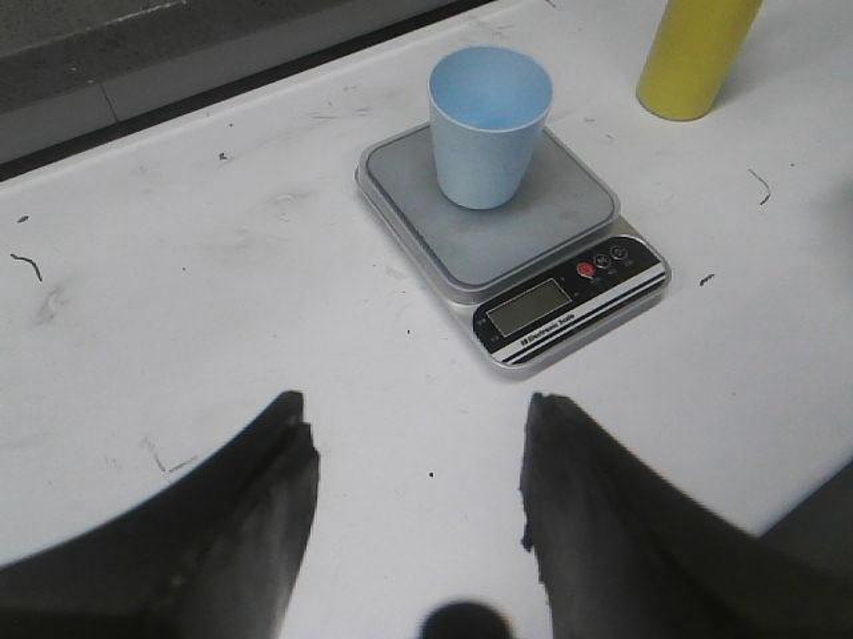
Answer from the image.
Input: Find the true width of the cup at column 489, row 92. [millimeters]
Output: 66 millimeters
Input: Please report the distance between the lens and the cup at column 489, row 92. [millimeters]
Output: 424 millimeters
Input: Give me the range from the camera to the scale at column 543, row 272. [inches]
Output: 17.0 inches
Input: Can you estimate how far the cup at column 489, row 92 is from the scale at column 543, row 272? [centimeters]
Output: 12.2 centimeters
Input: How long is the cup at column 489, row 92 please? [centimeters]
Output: 9.9 centimeters
